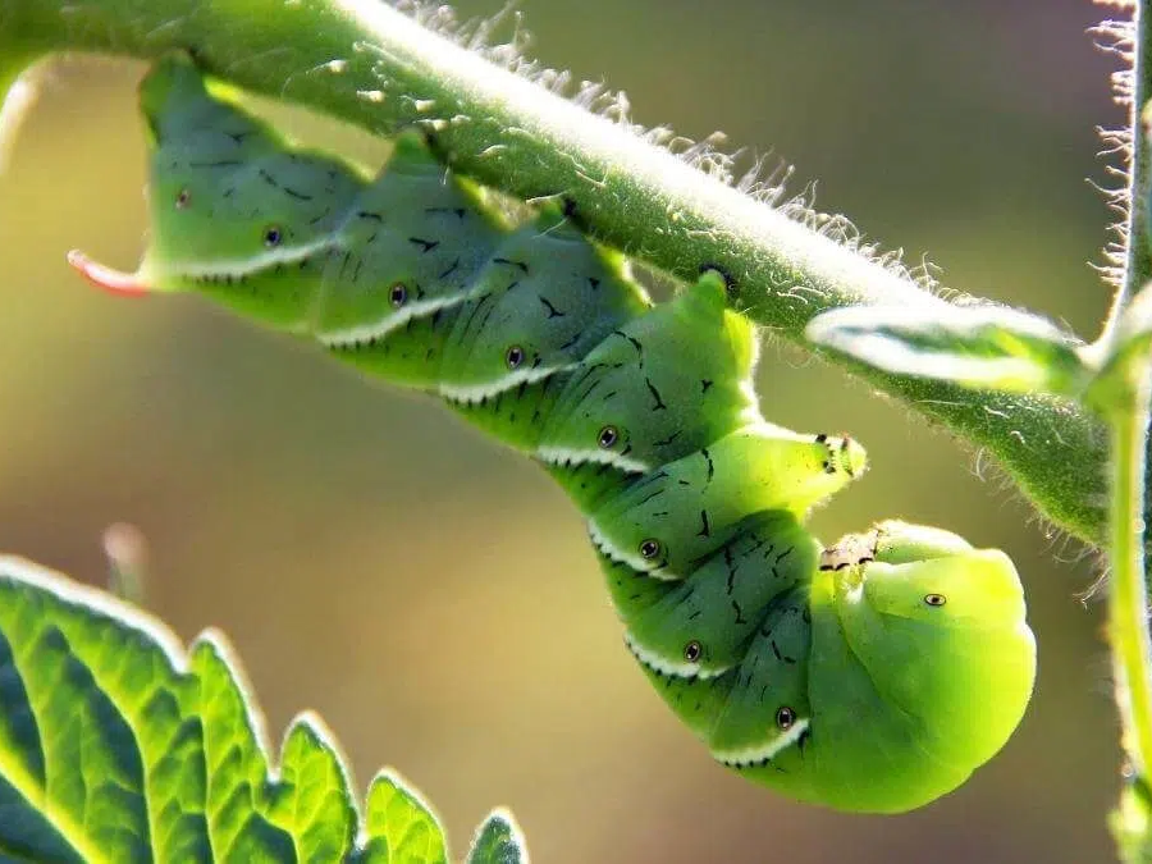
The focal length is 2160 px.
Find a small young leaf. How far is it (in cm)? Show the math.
Position in the image: (955, 346)
Edges: (808, 325), (1082, 365)
Size in pixels = √((1082 - 808)² + (365 - 325)²) = 277 px
Actual size ≈ 1.5 cm
Distance from the camera = focal length · actual size / size in pixels = 2160 · 1.5 / 277 = 11.7 cm
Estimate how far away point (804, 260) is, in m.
0.145
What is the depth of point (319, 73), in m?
0.155
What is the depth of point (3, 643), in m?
0.134
